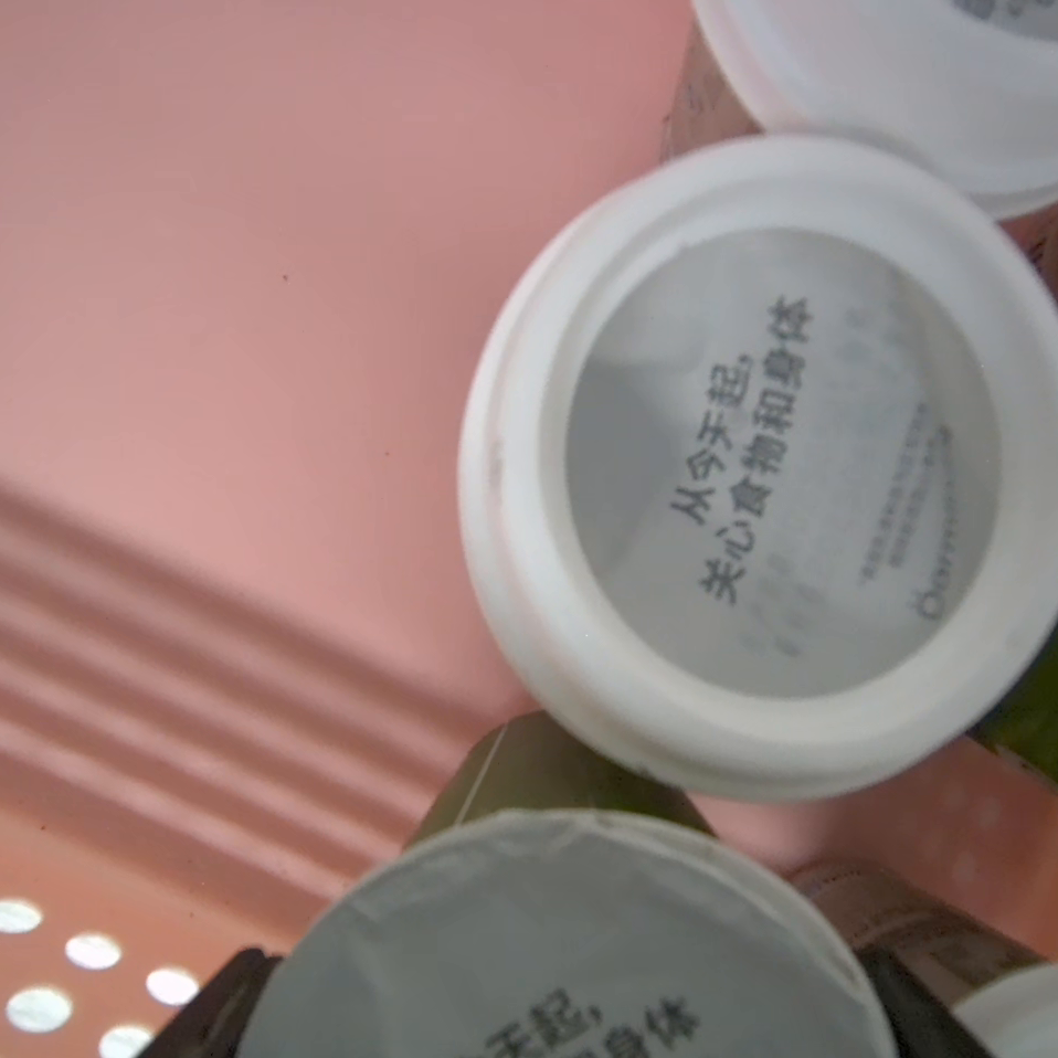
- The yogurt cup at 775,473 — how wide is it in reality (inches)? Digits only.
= 2.7
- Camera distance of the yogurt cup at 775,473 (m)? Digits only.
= 0.085
